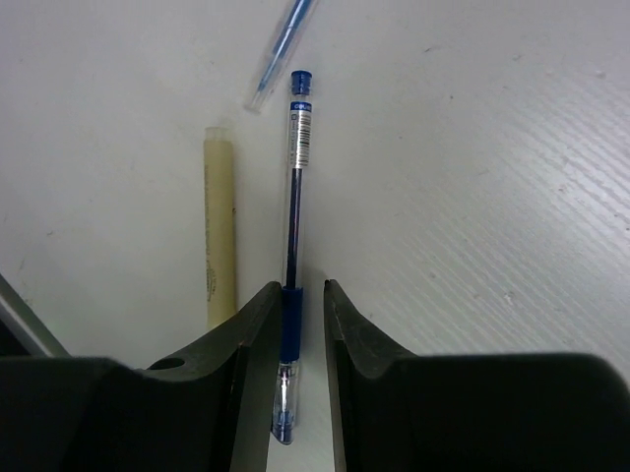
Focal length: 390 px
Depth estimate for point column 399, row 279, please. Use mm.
150 millimeters
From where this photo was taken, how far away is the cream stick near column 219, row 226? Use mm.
163 millimeters
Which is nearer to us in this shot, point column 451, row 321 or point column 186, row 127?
Point column 451, row 321
